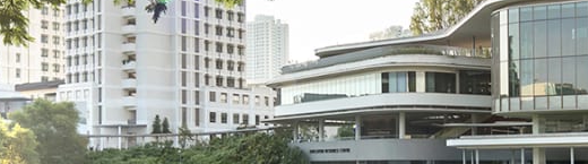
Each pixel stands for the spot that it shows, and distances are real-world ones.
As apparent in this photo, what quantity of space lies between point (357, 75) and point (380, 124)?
509cm

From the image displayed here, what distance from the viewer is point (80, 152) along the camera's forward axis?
77462mm

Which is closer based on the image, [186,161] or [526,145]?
[526,145]

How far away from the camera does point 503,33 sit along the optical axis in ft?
209

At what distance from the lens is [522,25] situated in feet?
205

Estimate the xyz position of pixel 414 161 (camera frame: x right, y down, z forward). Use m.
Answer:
(8.73, 5.74, 72.67)

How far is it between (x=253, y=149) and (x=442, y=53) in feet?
56.6

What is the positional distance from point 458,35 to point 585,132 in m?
19.4

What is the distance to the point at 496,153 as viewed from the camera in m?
68.3

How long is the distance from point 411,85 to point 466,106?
4532 mm

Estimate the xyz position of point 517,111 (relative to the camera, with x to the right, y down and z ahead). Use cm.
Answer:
(1401, 184, 6300)

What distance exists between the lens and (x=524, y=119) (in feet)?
231

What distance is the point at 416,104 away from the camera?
72.2 meters

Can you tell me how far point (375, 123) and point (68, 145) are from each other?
24032 mm

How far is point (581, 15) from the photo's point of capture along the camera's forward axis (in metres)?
60.2

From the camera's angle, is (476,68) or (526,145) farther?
(476,68)

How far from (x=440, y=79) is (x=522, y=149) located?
39.1 ft

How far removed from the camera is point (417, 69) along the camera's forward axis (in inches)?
2845

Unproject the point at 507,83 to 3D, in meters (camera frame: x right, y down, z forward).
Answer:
(13.57, 0.07, 63.92)

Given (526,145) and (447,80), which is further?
(447,80)

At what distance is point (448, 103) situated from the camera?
72.8 m
